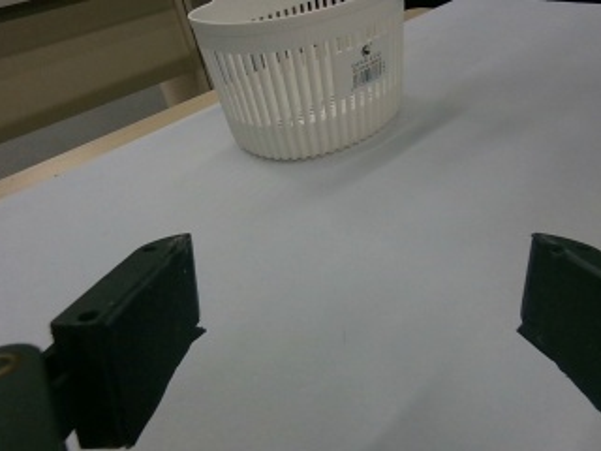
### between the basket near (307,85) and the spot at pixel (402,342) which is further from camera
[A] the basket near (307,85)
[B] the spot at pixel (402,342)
[A] the basket near (307,85)

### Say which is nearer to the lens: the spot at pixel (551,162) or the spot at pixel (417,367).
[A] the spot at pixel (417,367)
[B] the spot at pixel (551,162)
[A] the spot at pixel (417,367)

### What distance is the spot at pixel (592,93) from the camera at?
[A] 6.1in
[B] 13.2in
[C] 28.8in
[B] 13.2in

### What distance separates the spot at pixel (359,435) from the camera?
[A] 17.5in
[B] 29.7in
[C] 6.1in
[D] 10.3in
[C] 6.1in

